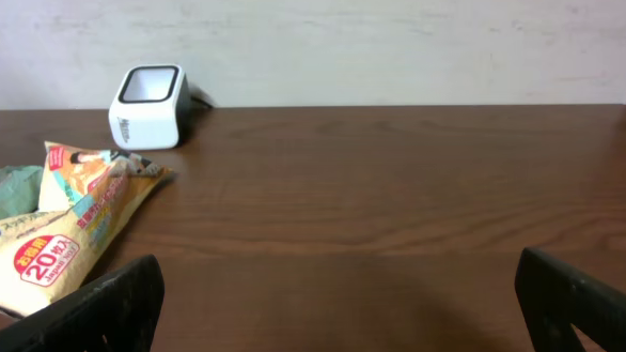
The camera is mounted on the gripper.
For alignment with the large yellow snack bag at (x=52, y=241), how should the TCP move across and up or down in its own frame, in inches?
Move 8.5 inches to the left and 3.8 inches down.
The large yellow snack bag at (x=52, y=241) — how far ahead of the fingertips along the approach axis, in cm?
Roughly 14.0 centimeters.
